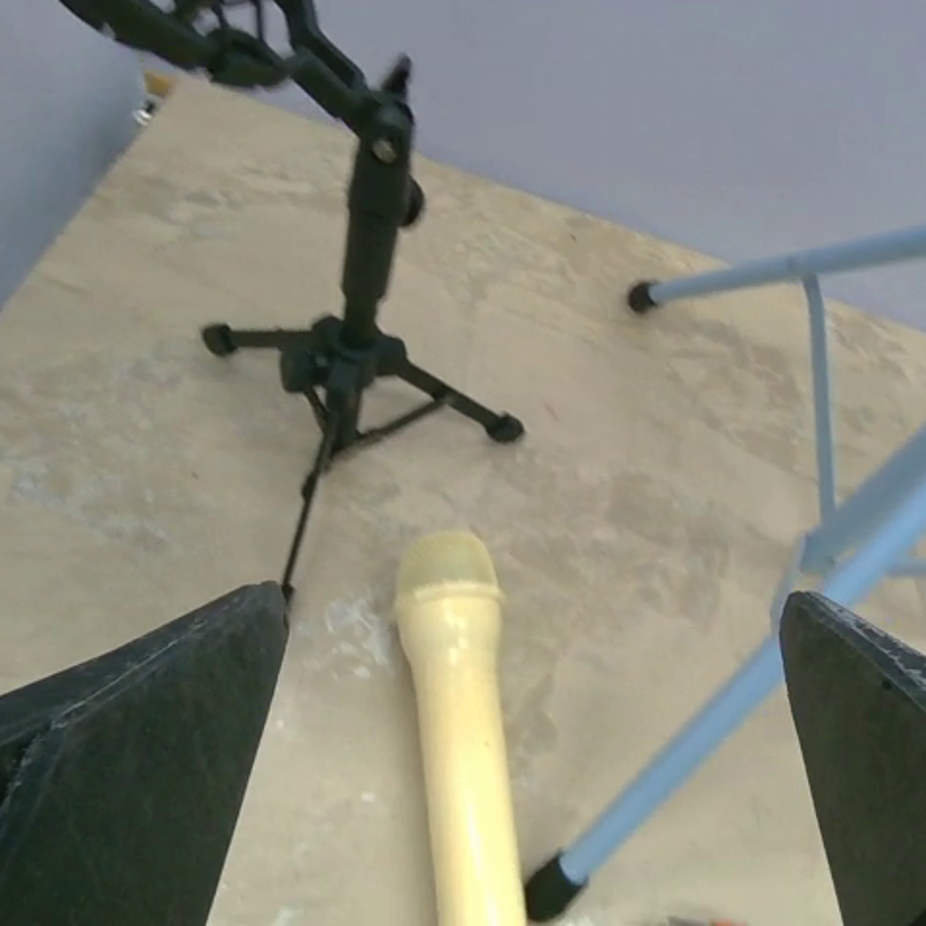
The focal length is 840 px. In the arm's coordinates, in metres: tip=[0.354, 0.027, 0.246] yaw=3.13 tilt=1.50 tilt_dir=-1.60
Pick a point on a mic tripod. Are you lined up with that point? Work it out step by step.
Mic tripod: pixel (342, 355)
Where the gripper would land if lowered vertically: (377, 877)
Error right in the image: about -0.051 m
Error up in the image: about 0.171 m
Image right, in the arm's axes = (cos(yaw), sin(yaw)) = (cos(3.13), sin(3.13)) = (-1.000, 0.012)
Image up, in the arm's axes = (-sin(yaw), cos(yaw)) = (-0.012, -1.000)
Move = error right * image right + error up * image up = -0.051 * (-1.000, 0.012) + 0.171 * (-0.012, -1.000) = (0.049, -0.172) m
Goal = tip + move = (0.354, 0.027) + (0.049, -0.172) = (0.403, -0.145) m
Length of the move = sqrt(0.049^2 + (-0.172)^2) = 0.179 m
Lined up (within 0.02 m)? 0.179 >= 0.02, so no
